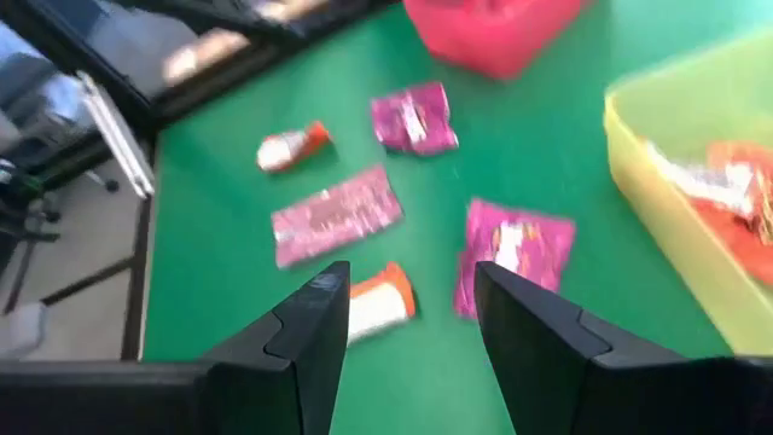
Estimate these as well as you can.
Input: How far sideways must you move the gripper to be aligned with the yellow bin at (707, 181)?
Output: 16.7 centimeters right
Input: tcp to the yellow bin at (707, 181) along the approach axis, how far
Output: 11.3 centimeters
